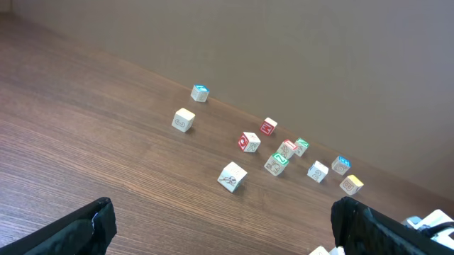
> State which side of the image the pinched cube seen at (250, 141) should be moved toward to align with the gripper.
Left
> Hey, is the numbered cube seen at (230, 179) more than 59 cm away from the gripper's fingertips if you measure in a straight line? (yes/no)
No
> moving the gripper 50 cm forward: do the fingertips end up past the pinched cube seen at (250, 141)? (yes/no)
Yes
